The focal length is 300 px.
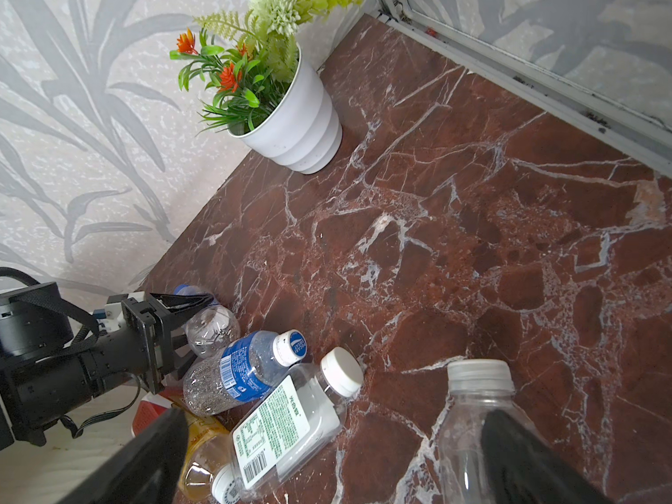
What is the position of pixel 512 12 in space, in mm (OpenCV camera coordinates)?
(187, -238, 321)

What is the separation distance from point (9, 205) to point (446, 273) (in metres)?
0.701

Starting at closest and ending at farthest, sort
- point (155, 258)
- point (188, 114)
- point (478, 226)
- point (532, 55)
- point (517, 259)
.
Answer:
point (517, 259) → point (478, 226) → point (532, 55) → point (188, 114) → point (155, 258)

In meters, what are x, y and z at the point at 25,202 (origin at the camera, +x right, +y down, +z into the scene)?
(-0.536, -0.080, 0.502)

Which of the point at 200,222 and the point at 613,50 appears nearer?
the point at 613,50

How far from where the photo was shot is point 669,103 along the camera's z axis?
24.5cm

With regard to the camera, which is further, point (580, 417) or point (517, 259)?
point (517, 259)

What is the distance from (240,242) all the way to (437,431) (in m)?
0.377

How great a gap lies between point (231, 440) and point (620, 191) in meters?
0.399

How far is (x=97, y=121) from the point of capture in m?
0.470

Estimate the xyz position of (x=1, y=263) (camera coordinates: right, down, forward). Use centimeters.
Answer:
(-63.4, 2.0, 55.1)

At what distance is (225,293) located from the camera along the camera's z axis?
18.50 inches

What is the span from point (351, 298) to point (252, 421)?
15.4 cm

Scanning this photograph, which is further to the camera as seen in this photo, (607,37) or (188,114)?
(188,114)

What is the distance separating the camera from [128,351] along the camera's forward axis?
0.329 meters

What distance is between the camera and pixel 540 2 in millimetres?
283

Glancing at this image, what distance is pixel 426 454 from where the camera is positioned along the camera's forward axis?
24.3 centimetres

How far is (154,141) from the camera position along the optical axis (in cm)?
52.0

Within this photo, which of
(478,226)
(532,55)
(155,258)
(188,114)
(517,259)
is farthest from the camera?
(155,258)

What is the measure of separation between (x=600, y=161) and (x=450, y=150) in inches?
4.86

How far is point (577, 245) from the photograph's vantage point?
0.755ft

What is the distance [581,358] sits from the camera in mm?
209

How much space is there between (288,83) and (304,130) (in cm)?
5.4
